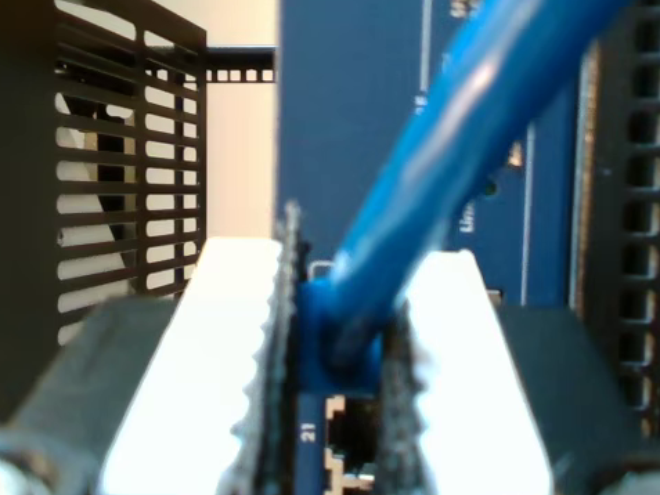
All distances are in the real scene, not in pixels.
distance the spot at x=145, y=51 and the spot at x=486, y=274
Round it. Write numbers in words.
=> Sixteen inches.
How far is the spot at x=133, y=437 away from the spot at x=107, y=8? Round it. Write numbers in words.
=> Sixteen inches.
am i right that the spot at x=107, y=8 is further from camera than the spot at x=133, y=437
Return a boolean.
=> True
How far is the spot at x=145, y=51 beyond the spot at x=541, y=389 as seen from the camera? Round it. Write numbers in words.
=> Seventeen inches.
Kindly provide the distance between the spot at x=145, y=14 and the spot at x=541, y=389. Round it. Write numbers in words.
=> Eighteen inches.
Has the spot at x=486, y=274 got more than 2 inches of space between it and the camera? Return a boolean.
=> True
